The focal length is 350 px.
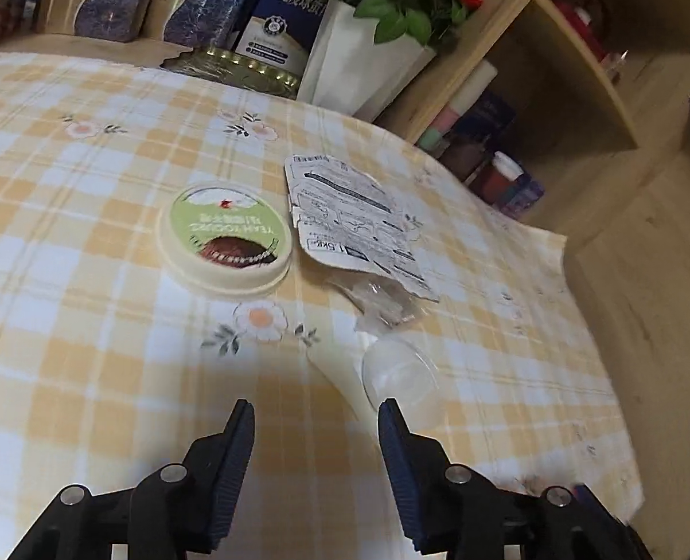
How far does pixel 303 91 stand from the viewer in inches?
19.35

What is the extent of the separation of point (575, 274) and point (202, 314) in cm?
83.2

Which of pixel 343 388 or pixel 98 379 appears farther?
pixel 343 388

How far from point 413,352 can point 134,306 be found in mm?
181

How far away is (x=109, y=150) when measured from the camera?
0.685 ft

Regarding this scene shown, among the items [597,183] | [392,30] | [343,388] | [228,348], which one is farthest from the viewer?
[597,183]

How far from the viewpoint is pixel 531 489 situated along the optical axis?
22.4 centimetres

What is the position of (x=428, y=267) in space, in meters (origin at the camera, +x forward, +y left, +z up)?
(0.332, -0.079, 0.013)

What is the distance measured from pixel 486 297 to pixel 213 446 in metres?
0.346

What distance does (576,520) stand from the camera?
5.2 centimetres

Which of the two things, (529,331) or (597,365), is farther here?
(597,365)

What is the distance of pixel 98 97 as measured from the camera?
0.242 metres

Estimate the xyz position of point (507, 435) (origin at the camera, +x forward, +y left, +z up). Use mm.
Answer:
(247, -136, -123)

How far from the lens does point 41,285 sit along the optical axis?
12.8 cm

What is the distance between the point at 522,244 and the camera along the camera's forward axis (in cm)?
61.2

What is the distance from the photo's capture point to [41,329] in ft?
0.384

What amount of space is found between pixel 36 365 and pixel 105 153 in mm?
170

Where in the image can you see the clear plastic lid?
(400,374)
